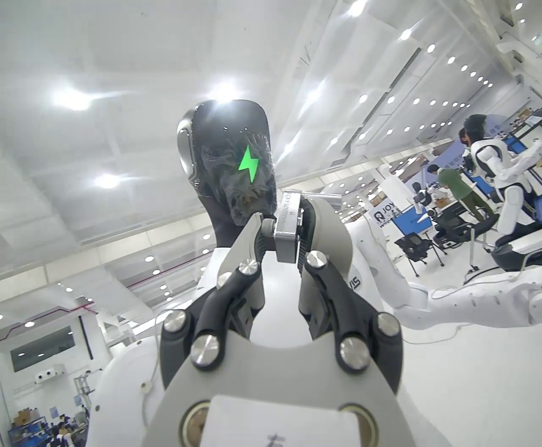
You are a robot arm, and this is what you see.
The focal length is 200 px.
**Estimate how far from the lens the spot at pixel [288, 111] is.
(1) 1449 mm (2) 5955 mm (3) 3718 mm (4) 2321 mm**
3

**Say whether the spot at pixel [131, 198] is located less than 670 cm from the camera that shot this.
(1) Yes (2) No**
1

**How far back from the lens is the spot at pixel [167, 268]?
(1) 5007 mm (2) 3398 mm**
1

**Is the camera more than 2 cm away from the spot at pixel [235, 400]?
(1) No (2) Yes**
2

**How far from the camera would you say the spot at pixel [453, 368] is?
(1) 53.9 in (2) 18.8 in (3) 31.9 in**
1

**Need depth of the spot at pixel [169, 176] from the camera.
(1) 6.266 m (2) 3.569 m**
2

